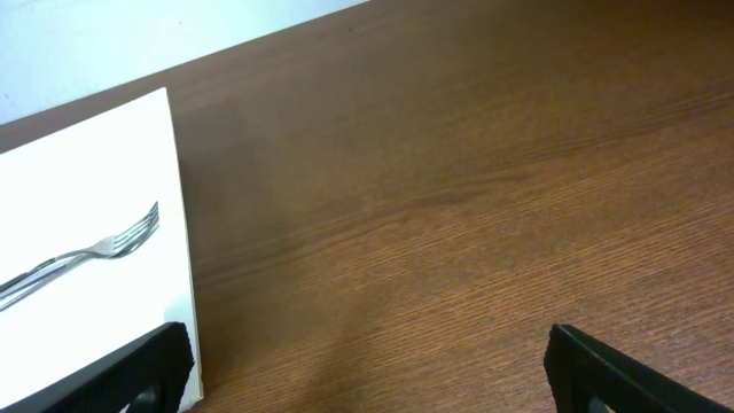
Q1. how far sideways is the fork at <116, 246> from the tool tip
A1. 0.211 meters to the left, roughly.

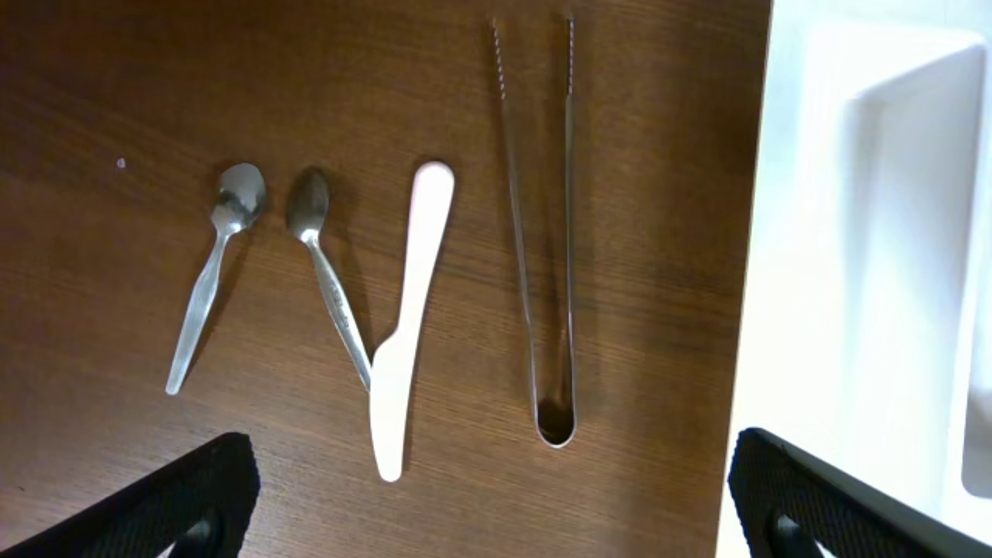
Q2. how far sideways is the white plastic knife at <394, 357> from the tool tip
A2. 0.056 meters to the left, roughly.

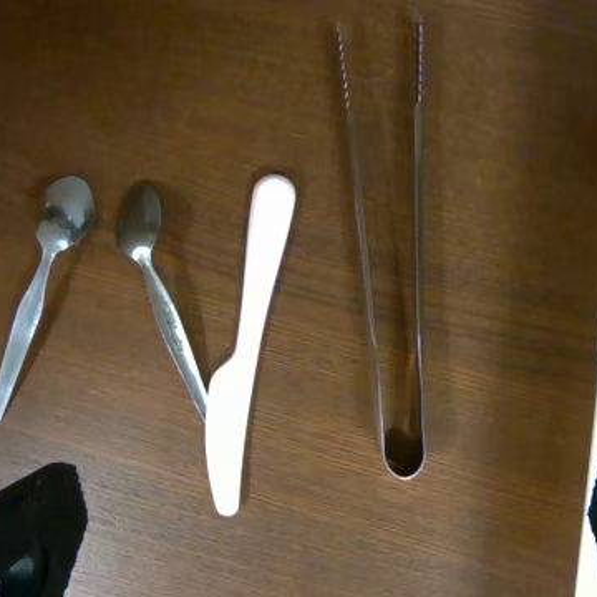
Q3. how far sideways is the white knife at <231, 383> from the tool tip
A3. 0.056 meters to the left, roughly.

